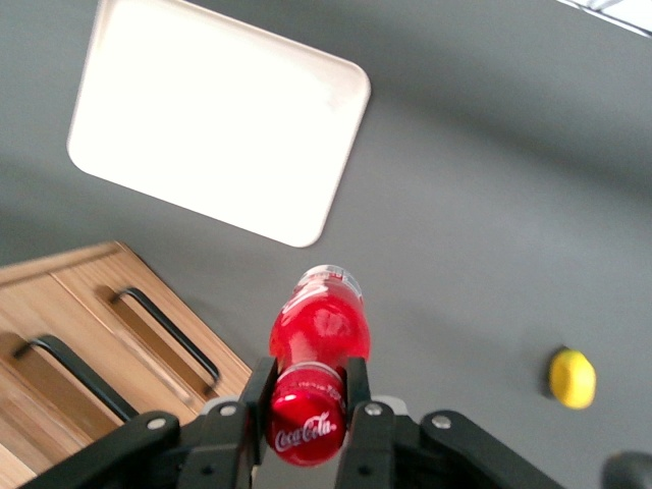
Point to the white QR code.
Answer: I don't see any white QR code in this image.
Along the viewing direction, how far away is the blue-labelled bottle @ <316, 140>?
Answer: This image doesn't seem to have a blue-labelled bottle in it.
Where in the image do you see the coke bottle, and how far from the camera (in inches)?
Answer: <313, 391>, 4.6 in
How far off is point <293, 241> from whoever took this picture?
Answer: 22.8 in
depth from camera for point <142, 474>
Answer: 3.8 in
